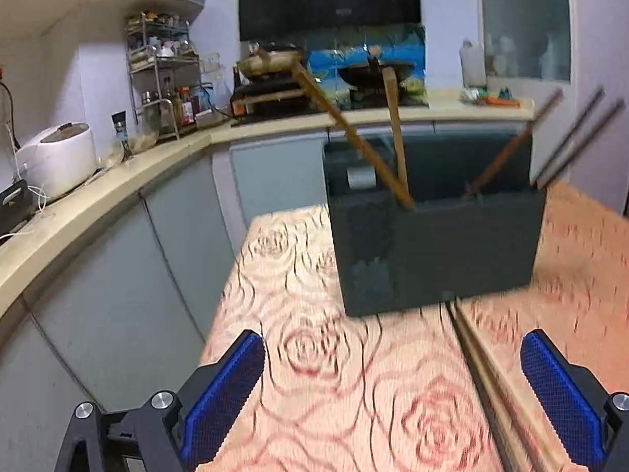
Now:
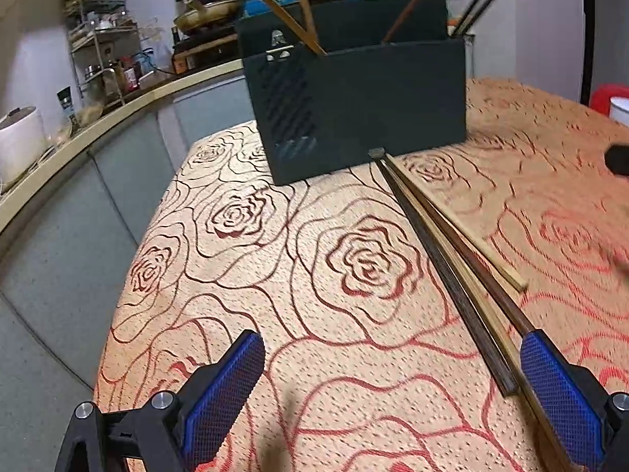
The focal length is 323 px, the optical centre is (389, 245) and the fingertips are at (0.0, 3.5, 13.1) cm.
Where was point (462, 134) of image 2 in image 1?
[527, 280]
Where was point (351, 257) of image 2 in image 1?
[424, 423]
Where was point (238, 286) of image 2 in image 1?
[320, 435]
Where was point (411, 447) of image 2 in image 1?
out of view
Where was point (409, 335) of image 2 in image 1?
out of view
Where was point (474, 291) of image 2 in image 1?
[522, 468]
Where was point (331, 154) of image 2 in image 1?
[406, 297]
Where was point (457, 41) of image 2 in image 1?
[539, 197]
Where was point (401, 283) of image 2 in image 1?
[466, 457]
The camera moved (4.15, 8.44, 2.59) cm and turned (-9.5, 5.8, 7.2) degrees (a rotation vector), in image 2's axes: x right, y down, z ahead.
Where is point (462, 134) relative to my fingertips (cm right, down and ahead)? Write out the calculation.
Same point in image 1: (527, 280)
Lens distortion: too large to triangulate
Depth ≈ 32.4 cm
Right of the camera ≈ 7.7 cm
Down from the camera ≈ -11.9 cm
Offset = (right, down, depth) − fingertips = (7.7, -11.9, 32.4) − (0.0, 3.5, 13.1) = (7.7, -15.4, 19.3) cm
Would closing now pinch that exact spot? no
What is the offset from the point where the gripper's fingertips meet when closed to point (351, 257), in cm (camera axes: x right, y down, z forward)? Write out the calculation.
Same point in image 1: (424, 423)
Lens distortion: too large to triangulate
Depth ≈ 20.4 cm
Right of the camera = (x − centre x) × depth ÷ focal length = (351 − 389) × 20.4 ÷ 323 = -2.4 cm
Down from the camera = (y − centre y) × depth ÷ focal length = (257 − 245) × 20.4 ÷ 323 = 0.8 cm
Offset = (right, down, depth) − fingertips = (-2.4, 0.8, 20.4) − (0.0, 3.5, 13.1) = (-2.4, -2.7, 7.3) cm
Would closing now pinch that exact spot? no
